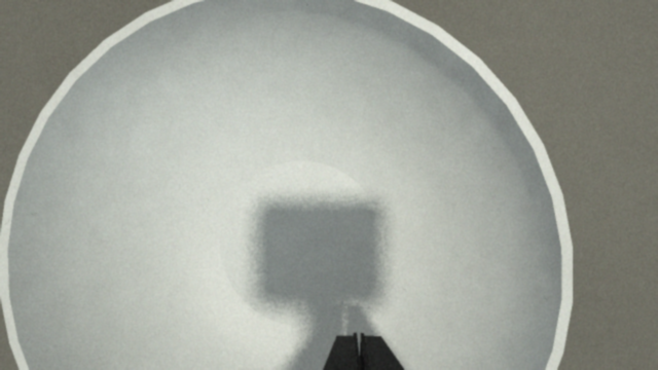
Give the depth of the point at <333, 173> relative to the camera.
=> Around 20.7 centimeters
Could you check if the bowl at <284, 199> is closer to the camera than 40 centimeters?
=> Yes
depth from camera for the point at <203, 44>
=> Around 17.1 centimeters
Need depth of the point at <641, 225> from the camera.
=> Around 20.0 centimeters
